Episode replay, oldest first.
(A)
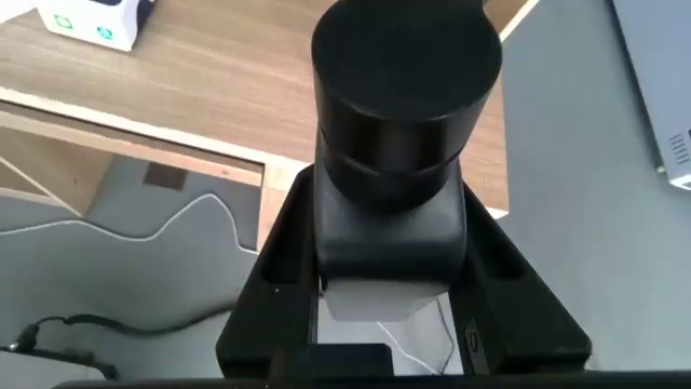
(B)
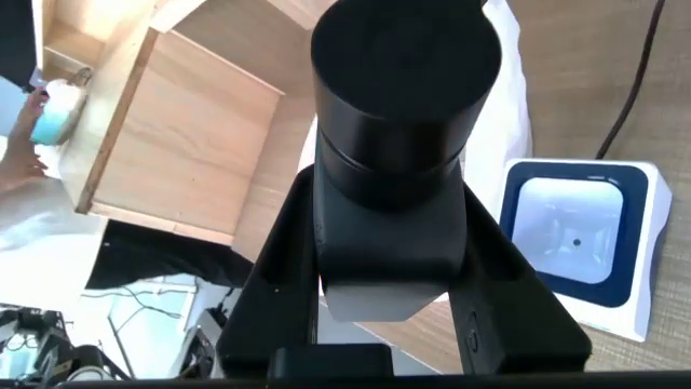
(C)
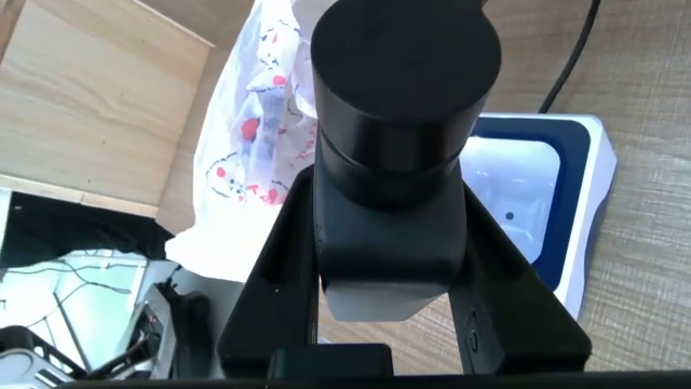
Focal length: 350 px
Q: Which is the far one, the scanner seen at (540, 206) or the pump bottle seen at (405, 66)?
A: The scanner, it's more distant.
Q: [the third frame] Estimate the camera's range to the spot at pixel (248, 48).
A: Approximately 34.2 centimetres.
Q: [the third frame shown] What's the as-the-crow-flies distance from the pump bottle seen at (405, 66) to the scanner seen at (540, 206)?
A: Roughly 14.5 centimetres in a straight line.
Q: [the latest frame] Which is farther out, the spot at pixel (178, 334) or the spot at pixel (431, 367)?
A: That would be the spot at pixel (178, 334).
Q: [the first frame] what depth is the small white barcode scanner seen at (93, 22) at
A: The camera is 40.9 centimetres from the small white barcode scanner seen at (93, 22).
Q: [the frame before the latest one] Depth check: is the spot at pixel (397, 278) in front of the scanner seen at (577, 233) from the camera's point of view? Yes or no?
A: Yes.
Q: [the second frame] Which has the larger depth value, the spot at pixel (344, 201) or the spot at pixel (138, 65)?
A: That's the spot at pixel (138, 65).
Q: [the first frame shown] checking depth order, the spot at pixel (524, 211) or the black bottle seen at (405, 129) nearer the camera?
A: Going with the black bottle seen at (405, 129).
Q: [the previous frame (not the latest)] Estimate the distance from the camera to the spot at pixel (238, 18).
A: It's about 62.9 centimetres away.
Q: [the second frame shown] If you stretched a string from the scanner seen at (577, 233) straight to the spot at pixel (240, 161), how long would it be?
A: Around 58.7 centimetres.
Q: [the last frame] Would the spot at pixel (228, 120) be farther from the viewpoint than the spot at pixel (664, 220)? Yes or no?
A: Yes.
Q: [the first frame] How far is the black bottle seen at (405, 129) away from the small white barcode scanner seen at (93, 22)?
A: 50.1 centimetres or so.
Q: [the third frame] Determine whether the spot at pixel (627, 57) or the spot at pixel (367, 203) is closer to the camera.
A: The spot at pixel (367, 203), I think.
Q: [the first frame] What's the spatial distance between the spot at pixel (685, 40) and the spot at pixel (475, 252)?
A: Roughly 239.5 centimetres.
